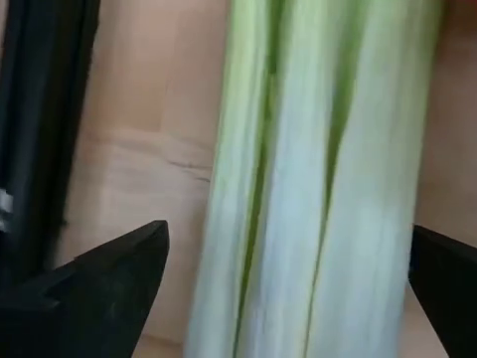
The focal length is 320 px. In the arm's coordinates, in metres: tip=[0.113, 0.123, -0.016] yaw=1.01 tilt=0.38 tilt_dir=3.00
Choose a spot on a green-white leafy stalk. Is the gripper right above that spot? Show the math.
Green-white leafy stalk: at (320, 169)
Going straight down, the gripper lands at: (292, 237)
Gap right in the picture ≈ 0.009 m
Gap up in the picture ≈ 0.022 m
Picture right, in the arm's axes = (cos(yaw), sin(yaw)) = (cos(1.01), sin(1.01)) = (0.532, 0.847)
Picture up, in the arm's axes = (-sin(yaw), cos(yaw)) = (-0.847, 0.532)
Move = gap right × picture right + gap up × picture up = 0.009 × (0.532, 0.847) + 0.022 × (-0.847, 0.532) = (-0.014, 0.019) m
Target = tip + move = (0.113, 0.123) + (-0.014, 0.019) = (0.099, 0.142) m
Distance to move = √((-0.014)² + 0.019²) = 0.024 m
Lined up (within 0.02 m)? 0.024 ≥ 0.02, so no
